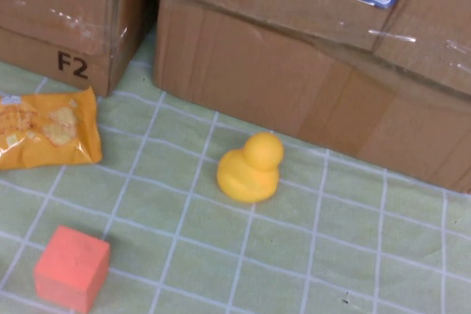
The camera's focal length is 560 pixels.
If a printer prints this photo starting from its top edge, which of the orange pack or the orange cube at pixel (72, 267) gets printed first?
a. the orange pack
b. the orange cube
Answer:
a.
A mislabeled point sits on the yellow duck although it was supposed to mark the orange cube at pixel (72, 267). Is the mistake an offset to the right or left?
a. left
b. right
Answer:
b.
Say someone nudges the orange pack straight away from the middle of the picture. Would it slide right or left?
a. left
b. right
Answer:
a.
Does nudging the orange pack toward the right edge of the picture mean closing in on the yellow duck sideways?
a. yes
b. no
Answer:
a.
